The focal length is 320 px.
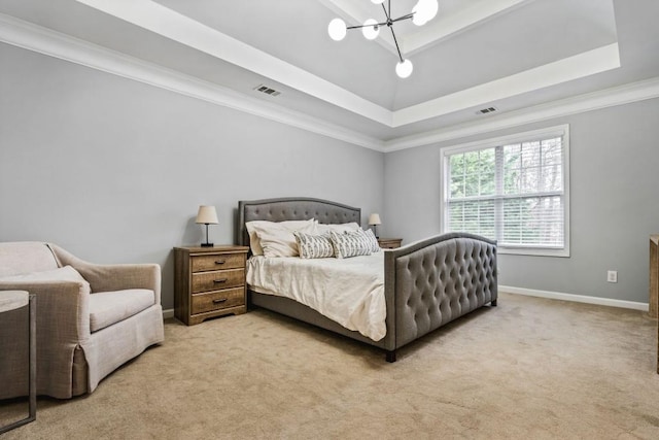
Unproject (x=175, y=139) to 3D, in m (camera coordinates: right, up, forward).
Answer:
(-1.60, 0.84, 3.32)

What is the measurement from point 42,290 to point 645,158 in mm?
5389

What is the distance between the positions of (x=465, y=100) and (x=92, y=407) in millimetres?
4742

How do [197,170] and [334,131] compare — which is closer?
[197,170]

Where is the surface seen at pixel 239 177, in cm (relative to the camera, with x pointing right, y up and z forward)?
(-109, 51, 386)

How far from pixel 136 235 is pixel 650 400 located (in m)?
3.90

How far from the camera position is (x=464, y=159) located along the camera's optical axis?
4.88 meters

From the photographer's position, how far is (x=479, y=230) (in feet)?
15.6

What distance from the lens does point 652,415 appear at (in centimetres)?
157

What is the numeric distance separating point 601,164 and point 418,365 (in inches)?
136

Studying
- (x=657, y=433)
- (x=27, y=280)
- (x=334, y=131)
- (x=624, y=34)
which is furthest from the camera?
(x=334, y=131)

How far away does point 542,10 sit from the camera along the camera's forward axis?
10.2 feet

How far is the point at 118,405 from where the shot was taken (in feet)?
5.43

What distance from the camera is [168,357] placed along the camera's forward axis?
227cm

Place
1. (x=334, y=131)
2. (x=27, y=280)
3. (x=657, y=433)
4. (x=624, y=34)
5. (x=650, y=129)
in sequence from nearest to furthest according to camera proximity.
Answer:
(x=657, y=433) < (x=27, y=280) < (x=624, y=34) < (x=650, y=129) < (x=334, y=131)

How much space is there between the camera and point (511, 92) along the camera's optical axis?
3865 millimetres

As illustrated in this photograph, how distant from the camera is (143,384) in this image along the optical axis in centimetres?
187

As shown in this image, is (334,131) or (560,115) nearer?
(560,115)

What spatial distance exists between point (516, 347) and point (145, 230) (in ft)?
11.2

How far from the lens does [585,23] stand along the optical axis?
312 centimetres

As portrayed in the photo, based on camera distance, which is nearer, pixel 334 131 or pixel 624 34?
pixel 624 34

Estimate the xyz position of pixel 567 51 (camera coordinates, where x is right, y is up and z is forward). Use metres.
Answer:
(2.56, 1.81, 3.43)

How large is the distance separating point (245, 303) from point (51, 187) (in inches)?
77.2
